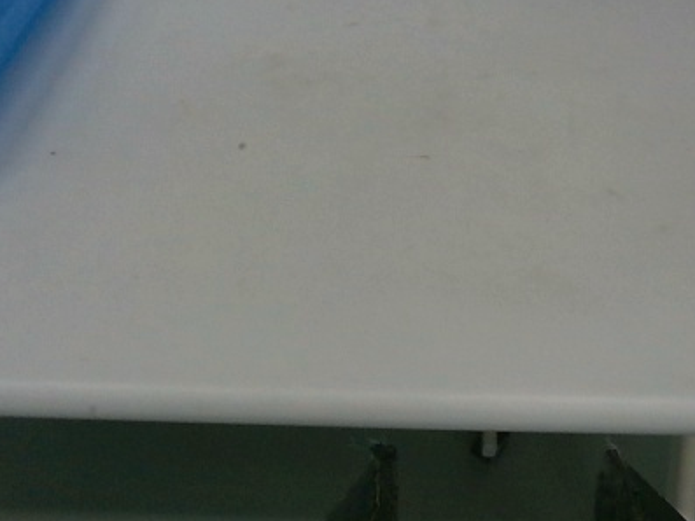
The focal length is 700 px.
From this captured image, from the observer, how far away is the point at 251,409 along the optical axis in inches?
11.79

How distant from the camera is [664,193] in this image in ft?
1.20

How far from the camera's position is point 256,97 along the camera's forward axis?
435mm

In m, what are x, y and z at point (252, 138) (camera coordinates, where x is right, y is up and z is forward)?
(-0.051, 0.067, 0.408)

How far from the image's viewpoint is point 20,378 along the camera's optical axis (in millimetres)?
312

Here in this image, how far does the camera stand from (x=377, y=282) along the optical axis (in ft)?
1.09

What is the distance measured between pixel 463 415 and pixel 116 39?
13.35 inches

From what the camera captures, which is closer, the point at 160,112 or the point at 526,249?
the point at 526,249

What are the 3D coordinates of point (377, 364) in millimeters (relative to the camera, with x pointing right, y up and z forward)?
(13, -45, 304)

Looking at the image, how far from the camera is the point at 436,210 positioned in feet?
1.19

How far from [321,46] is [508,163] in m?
0.15

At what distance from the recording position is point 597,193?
369 millimetres

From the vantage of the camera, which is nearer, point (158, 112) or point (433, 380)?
point (433, 380)

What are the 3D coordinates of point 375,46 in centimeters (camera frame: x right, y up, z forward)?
(1.9, 13.7, 46.5)

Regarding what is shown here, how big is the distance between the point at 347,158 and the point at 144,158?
0.11m

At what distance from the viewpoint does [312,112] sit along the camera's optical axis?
42.2 centimetres

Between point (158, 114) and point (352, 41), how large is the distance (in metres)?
0.13

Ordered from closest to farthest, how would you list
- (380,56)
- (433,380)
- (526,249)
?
(433,380) < (526,249) < (380,56)

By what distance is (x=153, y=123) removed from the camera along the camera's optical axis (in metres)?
0.42

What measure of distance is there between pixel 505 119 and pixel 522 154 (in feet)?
0.10

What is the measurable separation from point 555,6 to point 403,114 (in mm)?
165

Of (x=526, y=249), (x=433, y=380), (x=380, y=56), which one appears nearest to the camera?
(x=433, y=380)

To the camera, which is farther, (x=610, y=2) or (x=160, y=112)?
(x=610, y=2)
